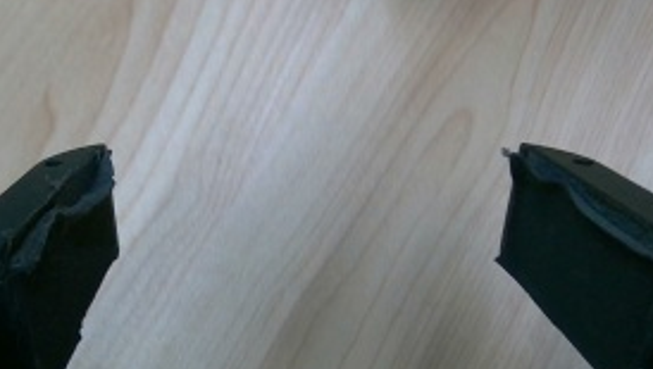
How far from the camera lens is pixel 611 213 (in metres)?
0.082

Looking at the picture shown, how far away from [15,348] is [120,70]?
0.125 metres

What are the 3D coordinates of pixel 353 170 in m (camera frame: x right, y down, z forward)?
(0.007, -0.004, 0.148)

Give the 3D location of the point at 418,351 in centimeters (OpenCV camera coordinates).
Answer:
(2.2, 4.1, 13.0)

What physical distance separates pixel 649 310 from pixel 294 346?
8.4 centimetres

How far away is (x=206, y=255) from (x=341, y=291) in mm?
40

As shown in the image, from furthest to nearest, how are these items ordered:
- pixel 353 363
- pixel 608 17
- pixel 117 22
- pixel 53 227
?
pixel 117 22, pixel 608 17, pixel 353 363, pixel 53 227

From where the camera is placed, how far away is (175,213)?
5.96 inches

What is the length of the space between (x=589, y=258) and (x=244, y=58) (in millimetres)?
117

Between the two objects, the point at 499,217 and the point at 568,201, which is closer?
the point at 568,201

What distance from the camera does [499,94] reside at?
149 millimetres

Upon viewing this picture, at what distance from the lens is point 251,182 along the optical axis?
0.151 metres

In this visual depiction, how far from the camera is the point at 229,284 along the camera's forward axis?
0.466ft

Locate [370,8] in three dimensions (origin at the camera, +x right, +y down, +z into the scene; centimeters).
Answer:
(1.3, -5.5, 16.4)

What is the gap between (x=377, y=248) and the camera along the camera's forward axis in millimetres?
140

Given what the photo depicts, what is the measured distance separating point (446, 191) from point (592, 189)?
0.057 m

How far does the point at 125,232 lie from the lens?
152 mm

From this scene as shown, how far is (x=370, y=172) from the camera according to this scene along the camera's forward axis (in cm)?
14.7

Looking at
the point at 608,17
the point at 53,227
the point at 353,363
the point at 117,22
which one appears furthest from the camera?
the point at 117,22

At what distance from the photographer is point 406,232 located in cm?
14.0

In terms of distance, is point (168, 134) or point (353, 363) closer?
point (353, 363)

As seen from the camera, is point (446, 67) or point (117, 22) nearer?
point (446, 67)

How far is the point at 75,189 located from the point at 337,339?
3.03 inches
